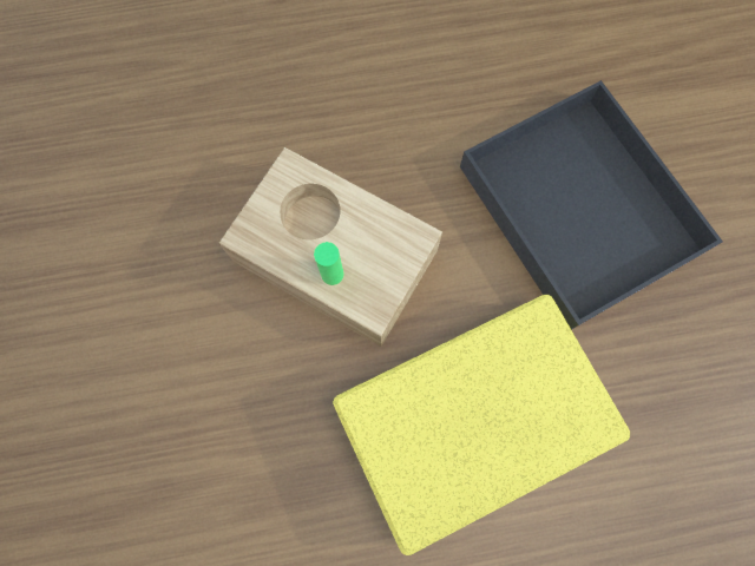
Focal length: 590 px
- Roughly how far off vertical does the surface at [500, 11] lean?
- 90°.
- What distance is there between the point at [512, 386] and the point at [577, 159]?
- 13.0 cm.
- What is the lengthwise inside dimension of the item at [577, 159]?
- 9.6 cm.
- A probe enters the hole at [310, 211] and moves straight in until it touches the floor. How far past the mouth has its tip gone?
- 1.5 cm.
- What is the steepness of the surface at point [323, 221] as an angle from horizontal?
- 0°.
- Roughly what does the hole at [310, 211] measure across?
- 2.8 cm.
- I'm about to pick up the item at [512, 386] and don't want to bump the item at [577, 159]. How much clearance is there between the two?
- 0.7 cm.
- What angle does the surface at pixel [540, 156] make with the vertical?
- 90°.
